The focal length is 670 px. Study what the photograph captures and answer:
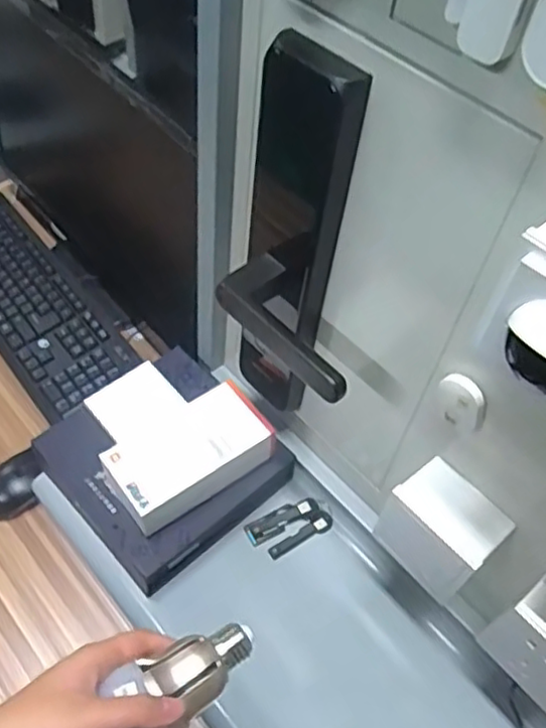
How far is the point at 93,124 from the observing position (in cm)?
115.8

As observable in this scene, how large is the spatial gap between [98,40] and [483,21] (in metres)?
1.034

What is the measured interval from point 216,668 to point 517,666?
26.1 cm

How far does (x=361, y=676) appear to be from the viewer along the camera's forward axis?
74.6 cm

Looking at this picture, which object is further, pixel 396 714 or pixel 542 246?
pixel 396 714

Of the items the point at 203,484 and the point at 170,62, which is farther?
the point at 170,62

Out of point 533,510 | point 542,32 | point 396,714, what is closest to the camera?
point 542,32

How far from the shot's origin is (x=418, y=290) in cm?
75.5

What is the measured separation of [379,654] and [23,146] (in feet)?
3.146

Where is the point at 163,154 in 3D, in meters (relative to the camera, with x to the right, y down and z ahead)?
(-0.195, -0.373, 1.199)

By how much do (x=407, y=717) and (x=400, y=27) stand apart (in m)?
0.662

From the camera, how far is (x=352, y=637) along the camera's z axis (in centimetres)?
75.5

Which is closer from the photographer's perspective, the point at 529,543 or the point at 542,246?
the point at 542,246

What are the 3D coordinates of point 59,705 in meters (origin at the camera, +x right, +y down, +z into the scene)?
(-0.120, 0.193, 0.371)

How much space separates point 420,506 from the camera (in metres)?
0.537

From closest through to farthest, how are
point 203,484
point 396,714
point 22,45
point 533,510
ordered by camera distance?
point 533,510
point 203,484
point 396,714
point 22,45

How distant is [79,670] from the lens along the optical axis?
39.7cm

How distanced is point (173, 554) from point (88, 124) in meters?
0.813

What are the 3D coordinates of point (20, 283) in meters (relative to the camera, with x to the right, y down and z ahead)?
(-0.366, -0.116, 0.968)

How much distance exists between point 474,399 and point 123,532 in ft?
1.173

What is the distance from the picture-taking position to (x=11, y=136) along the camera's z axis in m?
1.136

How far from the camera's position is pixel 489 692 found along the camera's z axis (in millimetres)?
629

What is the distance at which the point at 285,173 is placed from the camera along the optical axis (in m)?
0.528
